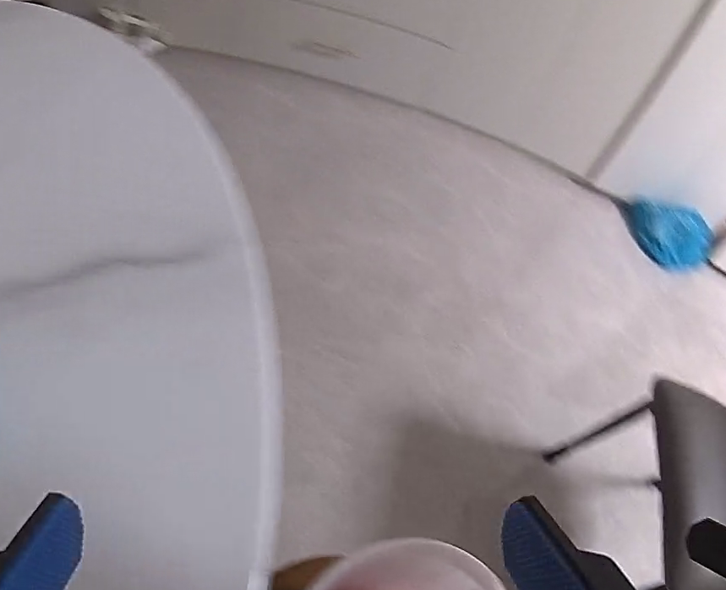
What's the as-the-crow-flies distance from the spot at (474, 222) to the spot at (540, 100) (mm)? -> 639 mm
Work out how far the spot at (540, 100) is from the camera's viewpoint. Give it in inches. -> 73.0 in
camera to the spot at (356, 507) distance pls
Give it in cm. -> 101.5 cm
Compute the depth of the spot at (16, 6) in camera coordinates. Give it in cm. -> 49.5 cm
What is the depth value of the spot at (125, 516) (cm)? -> 22.1 cm
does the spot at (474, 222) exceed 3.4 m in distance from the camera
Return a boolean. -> False
